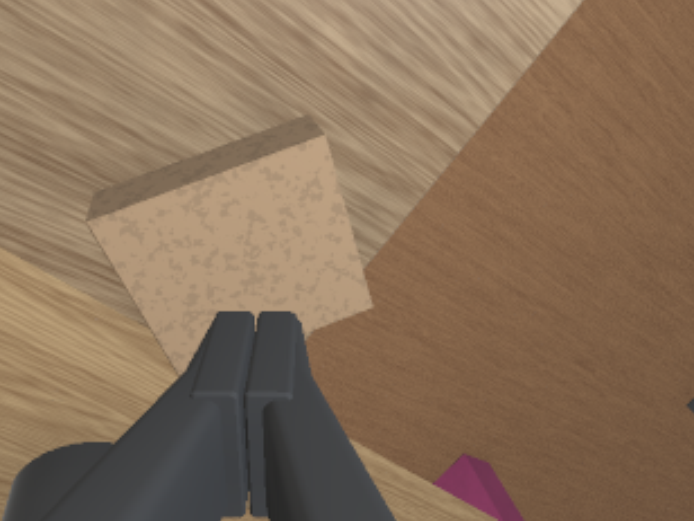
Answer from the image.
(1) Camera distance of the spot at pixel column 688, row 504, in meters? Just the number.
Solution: 2.119
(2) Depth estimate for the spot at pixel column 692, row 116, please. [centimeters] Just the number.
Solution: 112.0
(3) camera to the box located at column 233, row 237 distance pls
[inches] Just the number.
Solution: 6.4
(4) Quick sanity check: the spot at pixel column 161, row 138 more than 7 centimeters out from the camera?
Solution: Yes.
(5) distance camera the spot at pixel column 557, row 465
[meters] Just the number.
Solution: 1.709
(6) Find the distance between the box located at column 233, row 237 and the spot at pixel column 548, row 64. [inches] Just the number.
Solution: 37.5
